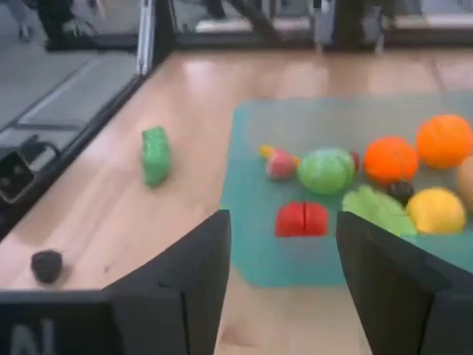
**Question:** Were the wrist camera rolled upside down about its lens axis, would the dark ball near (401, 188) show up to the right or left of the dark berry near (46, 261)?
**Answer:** left

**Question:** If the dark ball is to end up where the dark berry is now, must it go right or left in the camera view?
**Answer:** left

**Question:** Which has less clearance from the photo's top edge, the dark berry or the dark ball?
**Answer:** the dark ball

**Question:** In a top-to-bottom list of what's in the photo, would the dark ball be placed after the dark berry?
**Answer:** no

